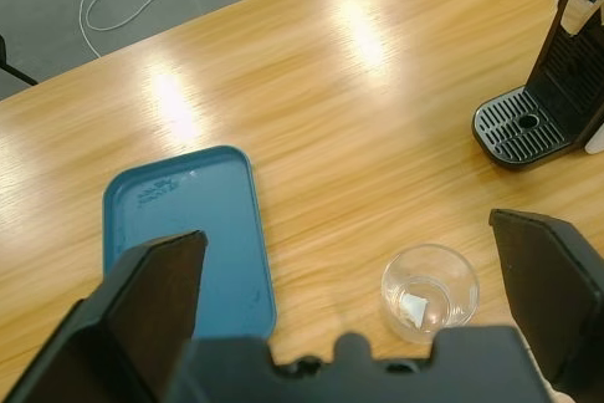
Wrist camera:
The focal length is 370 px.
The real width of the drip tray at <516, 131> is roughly 76 mm.
